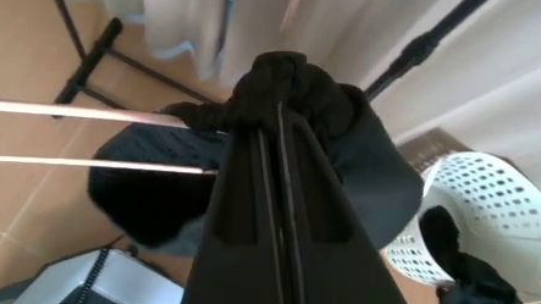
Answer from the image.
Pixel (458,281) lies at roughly 1.053 m from the camera.
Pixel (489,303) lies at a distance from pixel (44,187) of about 1.270 m.
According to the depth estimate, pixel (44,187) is 1.179 m from the camera.
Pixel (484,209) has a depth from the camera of 1.324 m.
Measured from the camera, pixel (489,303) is 1.036 m away.
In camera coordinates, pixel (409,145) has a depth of 1.334 m.
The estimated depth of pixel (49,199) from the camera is 1.174 m.
